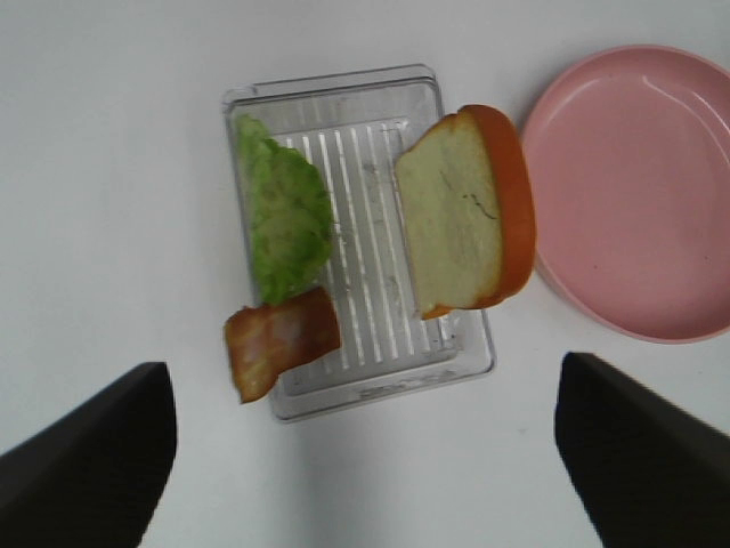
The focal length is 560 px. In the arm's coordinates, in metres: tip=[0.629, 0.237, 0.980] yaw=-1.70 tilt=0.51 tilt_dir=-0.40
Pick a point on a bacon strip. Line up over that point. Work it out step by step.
Bacon strip: at (254, 328)
Going straight down, the gripper lands at: (297, 345)
Error right in the image ≈ -0.026 m
Error up in the image ≈ 0.011 m
Image right, in the arm's axes = (cos(yaw), sin(yaw)) = (cos(-1.70), sin(-1.70)) = (-0.129, -0.992)
Image up, in the arm's axes = (-sin(yaw), cos(yaw)) = (0.992, -0.129)
Move = error right × image right + error up × image up = -0.026 × (-0.129, -0.992) + 0.011 × (0.992, -0.129) = (0.014, 0.024) m
New position = tip + move = (0.629, 0.237) + (0.014, 0.024) = (0.643, 0.261) m
Distance to move = √(0.014² + 0.024²) = 0.028 m
Lined up before moving (within 0.02 m)? 0.028 ≥ 0.02, so no
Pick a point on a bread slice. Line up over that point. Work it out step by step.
Bread slice: at (462, 177)
Going straight down, the gripper lands at: (297, 345)
Error right in the image ≈ 0.074 m
Error up in the image ≈ 0.088 m
Image right, in the arm's axes = (cos(yaw), sin(yaw)) = (cos(-1.70), sin(-1.70)) = (-0.129, -0.992)
Image up, in the arm's axes = (-sin(yaw), cos(yaw)) = (0.992, -0.129)
Move = error right × image right + error up × image up = 0.074 × (-0.129, -0.992) + 0.088 × (0.992, -0.129) = (0.078, -0.085) m
New position = tip + move = (0.629, 0.237) + (0.078, -0.085) = (0.707, 0.152) m
Distance to move = √(0.078² + (-0.085)²) = 0.115 m
Lined up before moving (within 0.02 m)? 0.115 ≥ 0.02, so no
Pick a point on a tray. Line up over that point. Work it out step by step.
Tray: at (354, 120)
Going straight down, the gripper lands at: (297, 345)
Error right in the image ≈ 0.035 m
Error up in the image ≈ 0.154 m
Image right, in the arm's axes = (cos(yaw), sin(yaw)) = (cos(-1.70), sin(-1.70)) = (-0.129, -0.992)
Image up, in the arm's axes = (-sin(yaw), cos(yaw)) = (0.992, -0.129)
Move = error right × image right + error up × image up = 0.035 × (-0.129, -0.992) + 0.154 × (0.992, -0.129) = (0.148, -0.055) m
New position = tip + move = (0.629, 0.237) + (0.148, -0.055) = (0.777, 0.182) m
Distance to move = √(0.148² + (-0.055)²) = 0.158 m
Lined up before moving (within 0.02 m)? 0.158 ≥ 0.02, so no
